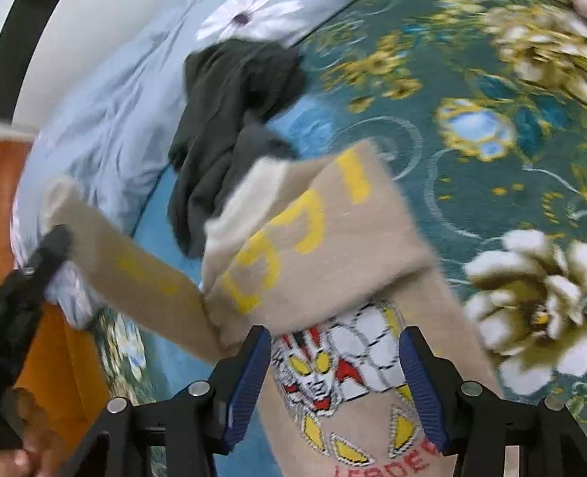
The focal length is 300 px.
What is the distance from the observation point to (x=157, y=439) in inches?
2.56

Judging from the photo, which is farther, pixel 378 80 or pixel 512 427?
pixel 378 80

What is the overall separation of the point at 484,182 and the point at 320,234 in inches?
6.74

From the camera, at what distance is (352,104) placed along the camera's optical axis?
342mm

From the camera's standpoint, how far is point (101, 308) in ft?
2.57

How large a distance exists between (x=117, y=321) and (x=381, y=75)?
2.815ft

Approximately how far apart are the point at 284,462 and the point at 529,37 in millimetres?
646

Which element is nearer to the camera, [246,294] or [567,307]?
[567,307]

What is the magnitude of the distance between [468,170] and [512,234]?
78 millimetres

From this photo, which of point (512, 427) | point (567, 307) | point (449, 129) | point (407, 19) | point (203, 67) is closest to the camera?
point (512, 427)

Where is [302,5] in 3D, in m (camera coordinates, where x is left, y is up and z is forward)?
(0.001, 0.385, 0.373)

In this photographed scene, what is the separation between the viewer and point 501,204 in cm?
22.7

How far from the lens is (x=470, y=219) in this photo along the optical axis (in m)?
0.25

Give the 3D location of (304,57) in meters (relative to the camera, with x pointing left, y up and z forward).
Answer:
(-0.009, 0.286, 0.402)

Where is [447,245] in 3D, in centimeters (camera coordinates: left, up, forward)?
(-14.9, -0.6, 25.8)

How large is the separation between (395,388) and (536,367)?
14.7cm

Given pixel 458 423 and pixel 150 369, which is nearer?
pixel 458 423

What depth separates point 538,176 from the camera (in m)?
0.20

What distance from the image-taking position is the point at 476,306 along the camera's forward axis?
0.23m

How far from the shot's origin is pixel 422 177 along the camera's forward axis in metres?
0.28

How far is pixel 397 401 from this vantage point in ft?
0.83

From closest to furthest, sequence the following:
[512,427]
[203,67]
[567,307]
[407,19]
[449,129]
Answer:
[512,427], [567,307], [449,129], [407,19], [203,67]

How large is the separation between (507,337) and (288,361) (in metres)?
0.25
